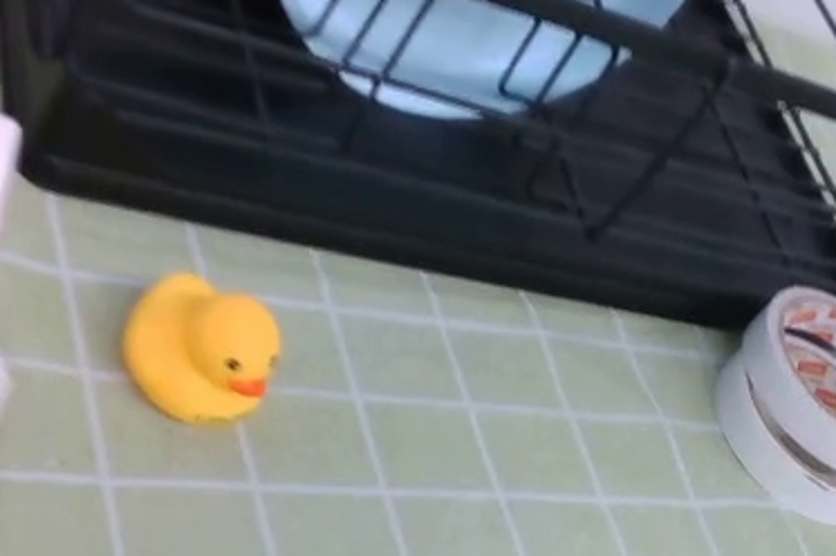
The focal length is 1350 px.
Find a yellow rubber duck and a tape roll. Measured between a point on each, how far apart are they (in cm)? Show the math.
Yellow rubber duck: at (198, 348), depth: about 41.5 cm
Tape roll: at (834, 382), depth: about 63.6 cm
Offset in the image plane: about 24.7 cm
Depth offset = 63.6 - 41.5 = 22.1 cm
Distance = sqrt(offset in the image plane^2 + depth offset^2) = sqrt(24.7^2 + 22.1^2) = 33.1 cm
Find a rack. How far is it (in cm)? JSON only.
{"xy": [695, 169], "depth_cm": 65.7}
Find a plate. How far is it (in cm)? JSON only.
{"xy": [471, 57], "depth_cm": 54.9}
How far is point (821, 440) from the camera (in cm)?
57.3
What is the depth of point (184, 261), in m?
0.472
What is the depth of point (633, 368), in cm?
57.9
